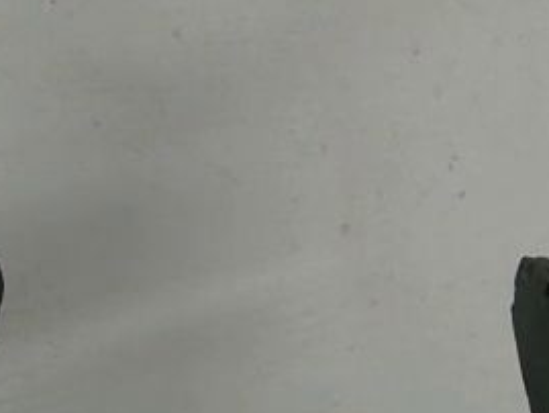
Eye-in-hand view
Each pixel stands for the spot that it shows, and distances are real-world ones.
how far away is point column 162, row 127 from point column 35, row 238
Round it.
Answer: 0.05 metres
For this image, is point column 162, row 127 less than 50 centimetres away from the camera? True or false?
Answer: true
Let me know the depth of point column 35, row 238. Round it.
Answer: 0.24 metres
